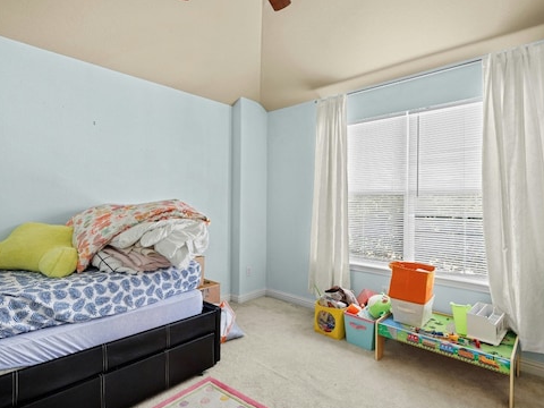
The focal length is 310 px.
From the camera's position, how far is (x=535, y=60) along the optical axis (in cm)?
215

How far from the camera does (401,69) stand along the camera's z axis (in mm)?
2769

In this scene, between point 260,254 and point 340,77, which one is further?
point 260,254

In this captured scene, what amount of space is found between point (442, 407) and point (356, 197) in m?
1.86

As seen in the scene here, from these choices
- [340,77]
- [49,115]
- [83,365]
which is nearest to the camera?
[83,365]

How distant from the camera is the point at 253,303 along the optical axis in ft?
11.9

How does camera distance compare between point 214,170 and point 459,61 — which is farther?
point 214,170

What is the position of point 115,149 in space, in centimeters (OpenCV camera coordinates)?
(-140, -49, 277)

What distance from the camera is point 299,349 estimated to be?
2.53 m

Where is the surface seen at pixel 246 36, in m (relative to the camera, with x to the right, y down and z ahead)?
(-0.25, -1.59, 2.99)

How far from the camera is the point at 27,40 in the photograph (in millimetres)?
2248

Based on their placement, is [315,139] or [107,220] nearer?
[107,220]

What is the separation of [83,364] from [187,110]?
2.48 m

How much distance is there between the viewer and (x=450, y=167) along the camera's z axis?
2630mm

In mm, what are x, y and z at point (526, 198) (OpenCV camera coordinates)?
(1708, -34, 2147)

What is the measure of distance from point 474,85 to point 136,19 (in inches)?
106

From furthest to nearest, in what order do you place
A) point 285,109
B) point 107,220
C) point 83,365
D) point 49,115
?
point 285,109 > point 49,115 > point 107,220 > point 83,365

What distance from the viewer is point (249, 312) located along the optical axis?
333cm

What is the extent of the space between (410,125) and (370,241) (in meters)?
1.15

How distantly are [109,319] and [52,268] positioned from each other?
1.49ft

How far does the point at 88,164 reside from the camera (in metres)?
2.62

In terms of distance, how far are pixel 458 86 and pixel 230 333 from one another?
2.75 metres

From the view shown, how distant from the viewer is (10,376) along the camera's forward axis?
1344mm
